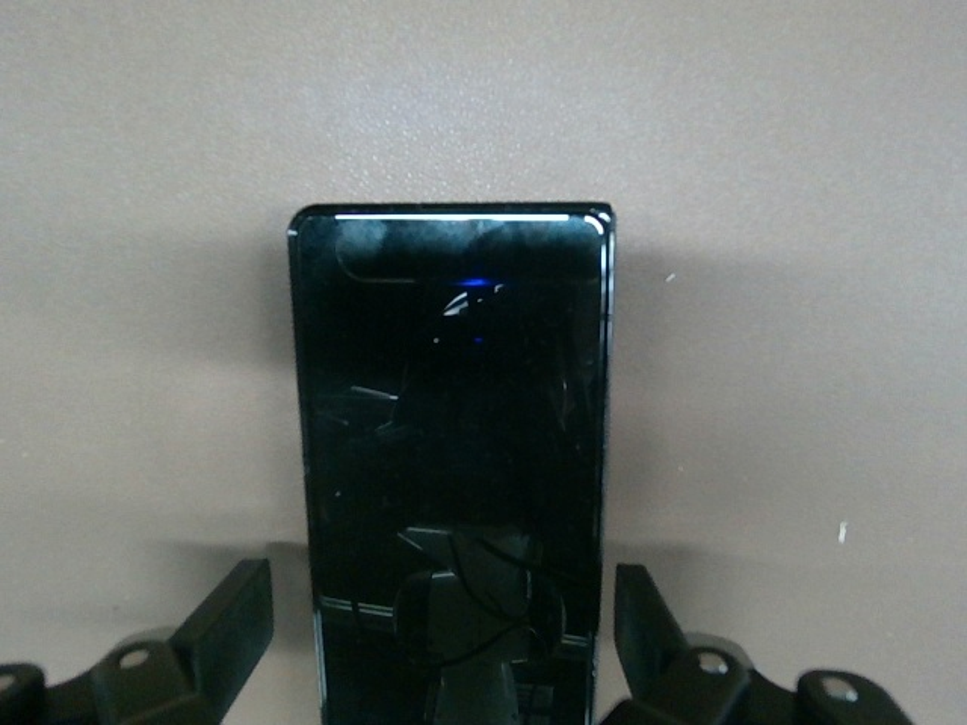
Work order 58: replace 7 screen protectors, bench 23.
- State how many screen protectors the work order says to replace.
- 7 screen protectors.
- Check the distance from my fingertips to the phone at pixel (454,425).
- I estimate 2.2 inches.
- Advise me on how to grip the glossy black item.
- Gently, by its side edges.
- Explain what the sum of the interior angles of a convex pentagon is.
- The interior angles of a convex pentagon add up to 540 degrees.
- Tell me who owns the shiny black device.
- The photo can't show who owns it, so I can't tell.
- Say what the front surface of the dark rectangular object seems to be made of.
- Glass or glossy plastic.
